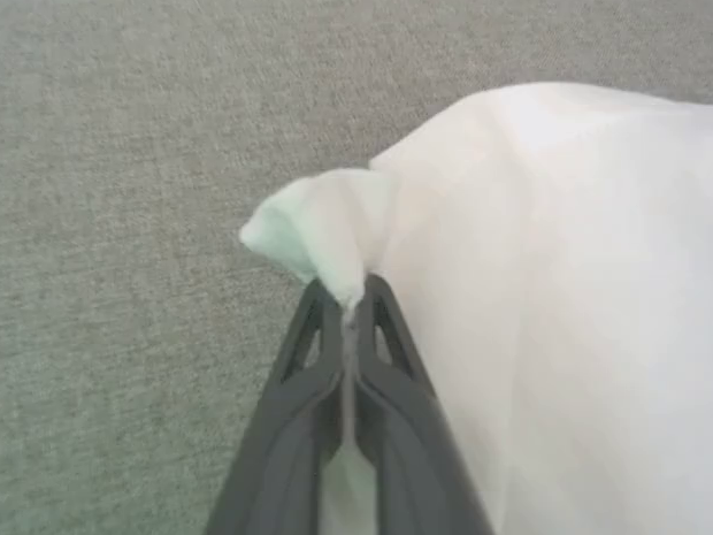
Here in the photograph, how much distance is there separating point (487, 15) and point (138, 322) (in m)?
0.147

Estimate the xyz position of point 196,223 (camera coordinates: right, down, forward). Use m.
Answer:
(-0.037, -0.010, 0.132)

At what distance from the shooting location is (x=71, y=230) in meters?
0.129

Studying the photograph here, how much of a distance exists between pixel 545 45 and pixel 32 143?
158mm

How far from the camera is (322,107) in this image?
15.7cm

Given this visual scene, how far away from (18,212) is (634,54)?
19.6cm

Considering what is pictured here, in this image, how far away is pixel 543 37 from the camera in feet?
0.611

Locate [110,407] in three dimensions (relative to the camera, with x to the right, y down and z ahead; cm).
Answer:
(-4.7, 2.6, 11.1)

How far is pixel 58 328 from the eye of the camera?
11.9cm

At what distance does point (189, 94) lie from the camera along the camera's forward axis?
154 mm

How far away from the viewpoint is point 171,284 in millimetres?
125

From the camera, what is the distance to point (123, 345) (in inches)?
4.63

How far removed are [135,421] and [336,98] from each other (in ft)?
0.321

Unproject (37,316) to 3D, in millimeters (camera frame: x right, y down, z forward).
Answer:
(-66, 10, 119)

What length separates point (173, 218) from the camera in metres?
0.133

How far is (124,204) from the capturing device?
0.134 meters
